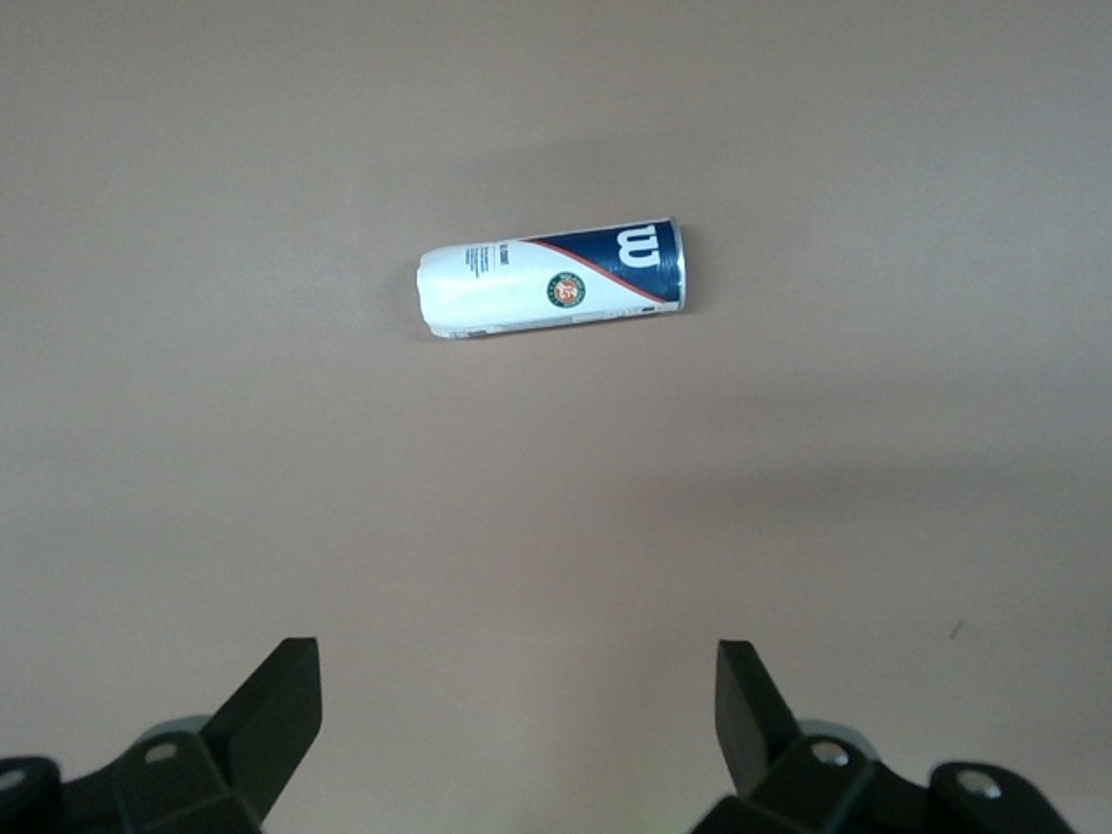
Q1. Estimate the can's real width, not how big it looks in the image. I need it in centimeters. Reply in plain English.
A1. The width of the can is 7.1 cm.

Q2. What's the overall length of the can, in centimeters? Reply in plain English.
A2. The true length of the can, not its pixel size, is 20.6 cm.

